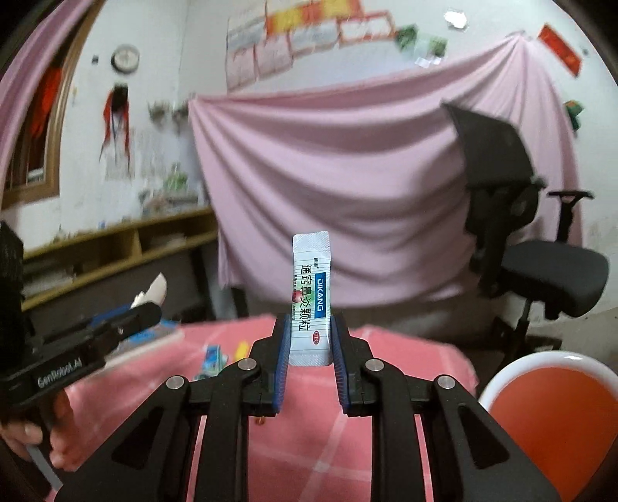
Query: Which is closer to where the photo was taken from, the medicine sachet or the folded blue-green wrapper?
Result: The medicine sachet.
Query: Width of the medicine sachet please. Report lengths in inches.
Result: 0.8 inches.
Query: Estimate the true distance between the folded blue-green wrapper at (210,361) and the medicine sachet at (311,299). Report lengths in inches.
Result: 7.5 inches.
